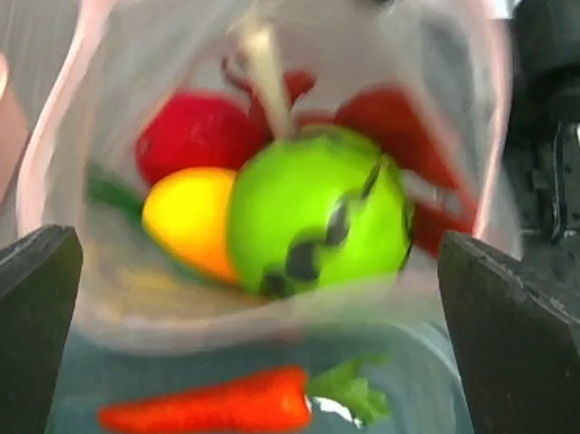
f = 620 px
TCP to the orange carrot at (x=231, y=403) along tool axis:
2.2 inches
TCP to the green ball at (x=317, y=210) along tool axis:
2.1 inches
TCP to the yellow fruit at (x=188, y=218) along tool axis:
3.7 inches
the green ball at (x=317, y=210) side relative to gripper (left/right):
right
the orange carrot at (x=231, y=403) horizontal offset from tool tip:
0.9 inches left
